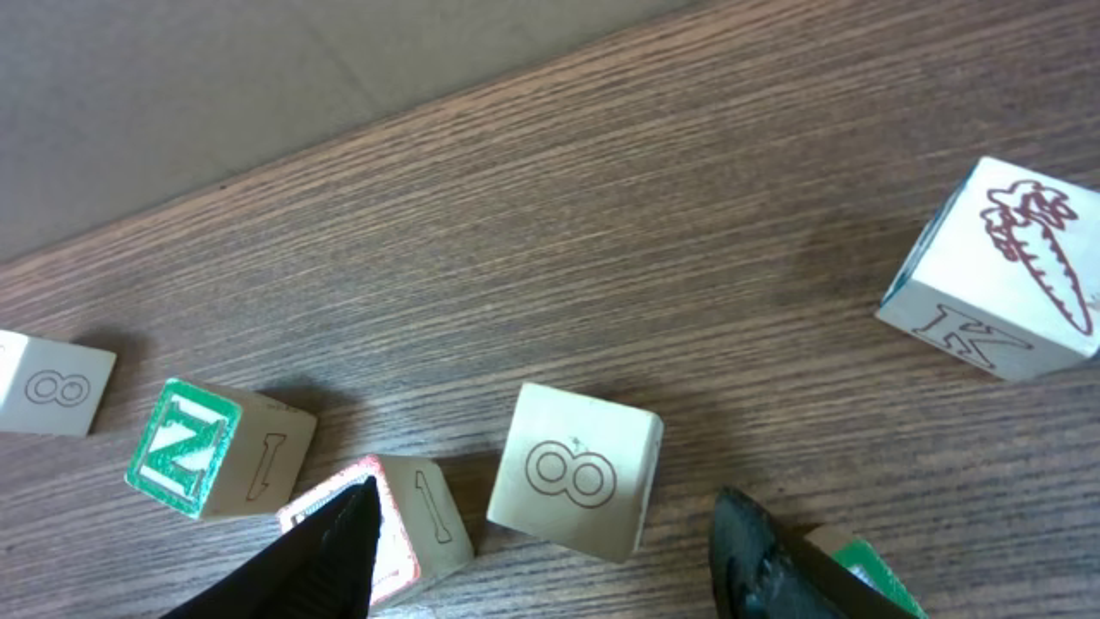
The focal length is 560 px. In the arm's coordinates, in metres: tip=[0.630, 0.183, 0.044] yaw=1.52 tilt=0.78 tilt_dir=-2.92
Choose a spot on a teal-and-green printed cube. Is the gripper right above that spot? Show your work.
Teal-and-green printed cube: at (215, 463)
Spot straight below the gripper: (571, 508)
Offset right in the image ≈ -0.094 m
Offset up in the image ≈ 0.009 m
Image right, in the arm's axes = (cos(yaw), sin(yaw)) = (cos(1.52), sin(1.52)) = (0.051, 0.999)
Image up, in the arm's axes = (-sin(yaw), cos(yaw)) = (-0.999, 0.051)
Move = offset right * image right + offset up * image up = -0.094 * (0.051, 0.999) + 0.009 * (-0.999, 0.051) = (-0.014, -0.093) m
Goal = tip + move = (0.630, 0.183) + (-0.014, -0.093) = (0.616, 0.090) m
Length of the move = sqrt((-0.014)^2 + (-0.093)^2) = 0.094 m
Lined up (within 0.02 m)? 0.094 >= 0.02, so no
